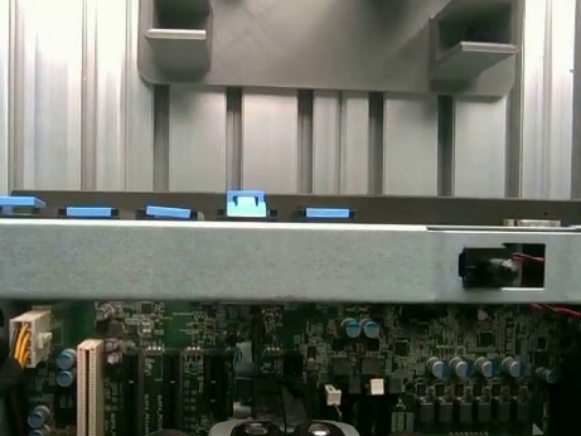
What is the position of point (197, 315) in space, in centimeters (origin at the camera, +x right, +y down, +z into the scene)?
(-4.8, 5.0, 25.1)

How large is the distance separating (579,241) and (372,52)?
0.632 feet

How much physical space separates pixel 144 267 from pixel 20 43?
0.727 ft

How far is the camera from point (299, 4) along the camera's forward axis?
0.274m

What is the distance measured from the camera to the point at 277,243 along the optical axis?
0.345 ft

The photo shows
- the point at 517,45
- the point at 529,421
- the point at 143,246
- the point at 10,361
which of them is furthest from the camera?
the point at 529,421

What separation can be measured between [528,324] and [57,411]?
0.824ft

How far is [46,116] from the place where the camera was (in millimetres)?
260

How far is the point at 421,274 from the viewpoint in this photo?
4.30 inches

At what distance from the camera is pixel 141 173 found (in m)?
0.266

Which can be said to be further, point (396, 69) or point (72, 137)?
point (396, 69)

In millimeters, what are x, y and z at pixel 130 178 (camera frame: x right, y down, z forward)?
(-87, -22, 265)

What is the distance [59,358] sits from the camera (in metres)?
0.235

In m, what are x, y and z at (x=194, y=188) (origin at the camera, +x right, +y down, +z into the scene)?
(-0.052, -0.016, 0.267)

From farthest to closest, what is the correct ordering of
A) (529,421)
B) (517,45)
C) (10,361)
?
1. (529,421)
2. (517,45)
3. (10,361)

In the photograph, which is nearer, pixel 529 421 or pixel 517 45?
pixel 517 45

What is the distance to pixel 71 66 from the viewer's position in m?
0.263

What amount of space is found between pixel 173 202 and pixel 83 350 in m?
0.086

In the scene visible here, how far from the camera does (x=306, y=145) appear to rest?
281mm

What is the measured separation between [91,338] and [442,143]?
0.719ft

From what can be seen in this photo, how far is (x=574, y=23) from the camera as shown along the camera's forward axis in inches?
11.81

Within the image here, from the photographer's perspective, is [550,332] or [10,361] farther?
[550,332]
